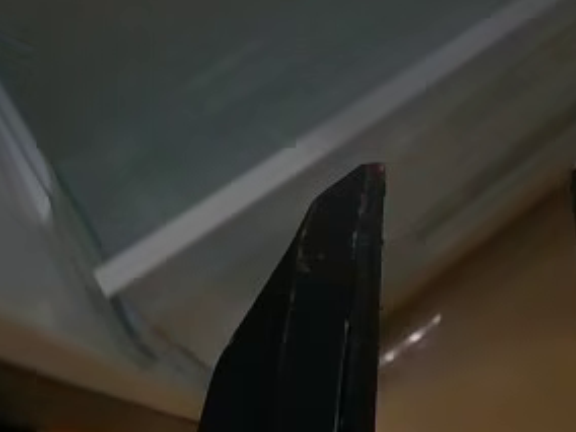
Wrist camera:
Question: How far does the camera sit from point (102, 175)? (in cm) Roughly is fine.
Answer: Around 54 cm

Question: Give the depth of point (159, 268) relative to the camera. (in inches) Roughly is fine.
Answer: Around 13 in

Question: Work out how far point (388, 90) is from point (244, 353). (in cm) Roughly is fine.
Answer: Around 25 cm

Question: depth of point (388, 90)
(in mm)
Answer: Around 323 mm

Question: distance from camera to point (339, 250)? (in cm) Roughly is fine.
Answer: Around 9 cm

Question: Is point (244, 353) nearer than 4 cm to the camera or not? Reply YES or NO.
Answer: NO

